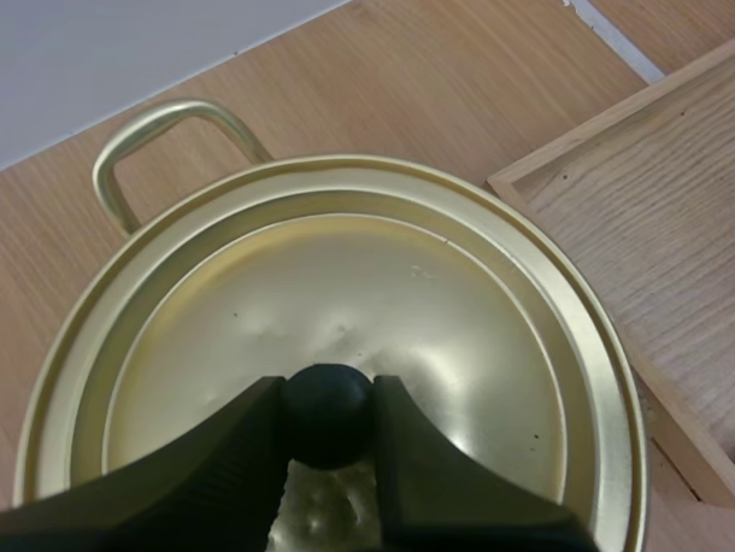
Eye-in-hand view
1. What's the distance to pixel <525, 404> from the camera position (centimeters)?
13.3 centimeters.
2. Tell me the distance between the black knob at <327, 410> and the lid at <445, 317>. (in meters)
0.049 meters.
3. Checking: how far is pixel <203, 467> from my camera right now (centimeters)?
7.5 centimeters.
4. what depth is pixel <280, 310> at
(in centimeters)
14.5 centimeters.
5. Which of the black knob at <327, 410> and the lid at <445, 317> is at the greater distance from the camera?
The lid.
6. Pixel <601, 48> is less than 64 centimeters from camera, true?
Yep.
